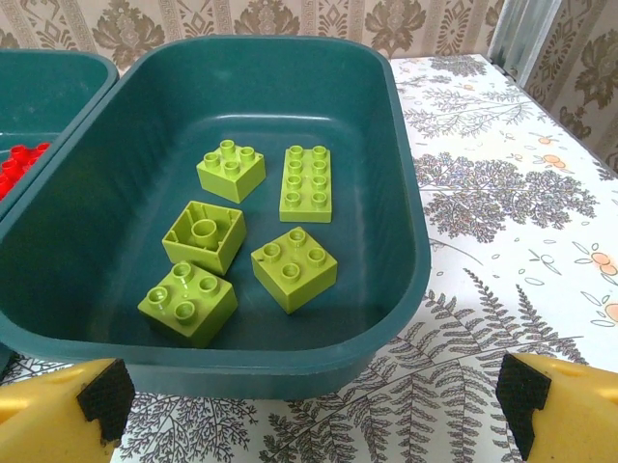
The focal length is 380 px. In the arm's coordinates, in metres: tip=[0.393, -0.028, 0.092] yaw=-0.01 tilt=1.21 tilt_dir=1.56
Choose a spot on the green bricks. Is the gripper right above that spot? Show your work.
Green bricks: pixel (294, 267)
Spot straight below the gripper: (317, 457)
Gap right in the picture ≈ -0.009 m
Gap up in the picture ≈ 0.075 m
Picture right, in the arm's axes = (cos(yaw), sin(yaw)) = (cos(-0.01), sin(-0.01)) = (1.000, -0.010)
Picture up, in the arm's axes = (-sin(yaw), cos(yaw)) = (0.010, 1.000)
Move = gap right × picture right + gap up × picture up = -0.009 × (1.000, -0.010) + 0.075 × (0.010, 1.000) = (-0.008, 0.075) m
New position = tip + move = (0.393, -0.028) + (-0.008, 0.075) = (0.385, 0.047) m
Distance to move = √((-0.008)² + 0.075²) = 0.075 m
Lined up (within 0.02 m)? 0.075 ≥ 0.02, so no
